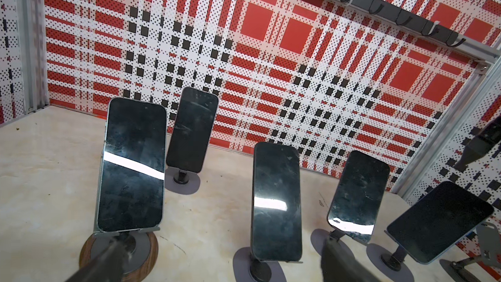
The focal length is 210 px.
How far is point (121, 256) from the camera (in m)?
0.094
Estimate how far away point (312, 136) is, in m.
0.705
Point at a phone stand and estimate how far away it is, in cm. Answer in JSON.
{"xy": [260, 278], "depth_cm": 30.0}
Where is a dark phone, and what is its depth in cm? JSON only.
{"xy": [449, 212], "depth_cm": 36.6}
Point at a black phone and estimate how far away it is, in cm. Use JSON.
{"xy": [198, 104], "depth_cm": 38.9}
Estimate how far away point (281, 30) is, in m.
0.559
